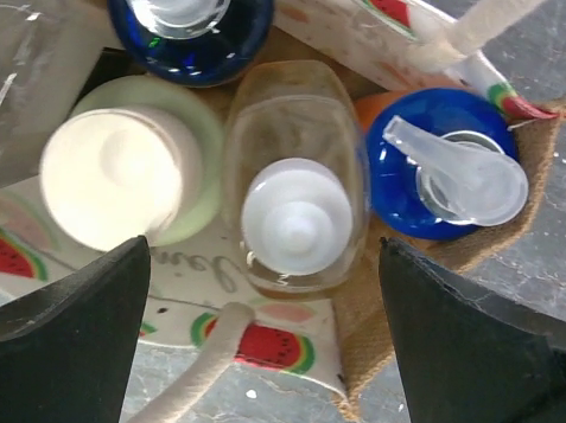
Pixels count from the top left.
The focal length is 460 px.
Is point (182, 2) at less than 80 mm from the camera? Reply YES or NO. NO.
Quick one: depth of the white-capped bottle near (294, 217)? Approx. 13 cm.
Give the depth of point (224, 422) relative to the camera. Approx. 35 cm.
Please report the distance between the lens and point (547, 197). Approx. 31 cm.
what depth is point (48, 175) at Approx. 15 cm.
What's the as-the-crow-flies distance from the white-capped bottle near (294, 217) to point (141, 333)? Approx. 9 cm.
